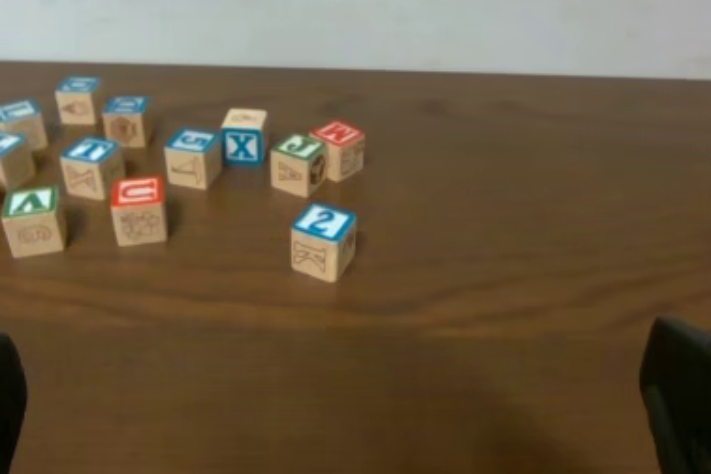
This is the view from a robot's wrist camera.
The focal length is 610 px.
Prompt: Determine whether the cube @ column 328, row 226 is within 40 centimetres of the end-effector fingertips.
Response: Yes.

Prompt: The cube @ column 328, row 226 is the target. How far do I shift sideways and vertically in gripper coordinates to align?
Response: Right: 0.4 centimetres, down: 10.7 centimetres.

